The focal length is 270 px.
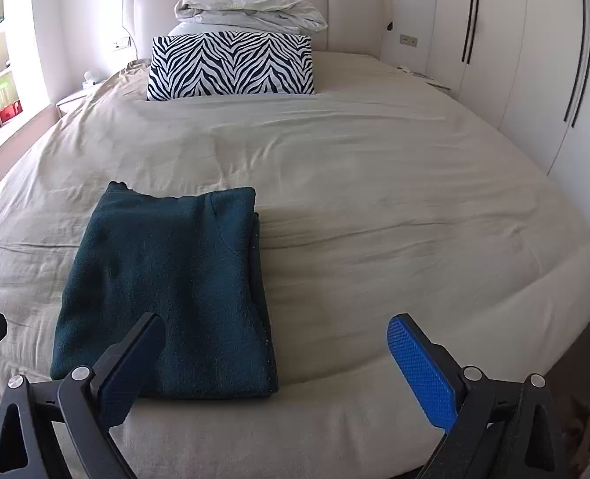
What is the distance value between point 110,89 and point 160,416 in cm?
135.2

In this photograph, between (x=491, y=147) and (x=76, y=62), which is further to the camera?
(x=76, y=62)

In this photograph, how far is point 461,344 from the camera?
0.255 meters

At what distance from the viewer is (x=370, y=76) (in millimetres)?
1073

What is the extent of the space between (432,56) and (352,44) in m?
0.790

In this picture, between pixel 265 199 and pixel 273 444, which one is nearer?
pixel 273 444

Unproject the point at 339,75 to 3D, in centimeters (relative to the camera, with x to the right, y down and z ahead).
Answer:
(20.9, -72.8, 104.7)

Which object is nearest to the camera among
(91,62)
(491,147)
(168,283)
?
(168,283)

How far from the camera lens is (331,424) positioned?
0.202 meters

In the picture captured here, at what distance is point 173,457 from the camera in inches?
6.36

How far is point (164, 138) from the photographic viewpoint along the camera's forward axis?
0.558 m

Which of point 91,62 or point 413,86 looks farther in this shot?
point 91,62

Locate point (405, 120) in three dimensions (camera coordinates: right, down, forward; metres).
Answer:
(0.342, -0.361, 0.724)

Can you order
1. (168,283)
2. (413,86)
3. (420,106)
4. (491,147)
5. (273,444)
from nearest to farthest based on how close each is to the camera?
1. (273,444)
2. (168,283)
3. (491,147)
4. (420,106)
5. (413,86)

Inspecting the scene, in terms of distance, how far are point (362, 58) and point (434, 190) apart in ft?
4.962

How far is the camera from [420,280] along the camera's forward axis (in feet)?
1.055

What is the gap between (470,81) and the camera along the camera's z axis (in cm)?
152.2

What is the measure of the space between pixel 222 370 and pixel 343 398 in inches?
4.56

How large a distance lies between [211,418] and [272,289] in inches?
6.24

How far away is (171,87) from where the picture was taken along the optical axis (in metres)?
0.789

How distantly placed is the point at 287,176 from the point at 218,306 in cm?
28.2

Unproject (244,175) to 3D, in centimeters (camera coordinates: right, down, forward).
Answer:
(-9.0, -11.4, 47.2)

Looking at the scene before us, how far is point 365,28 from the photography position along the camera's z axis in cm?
164.2
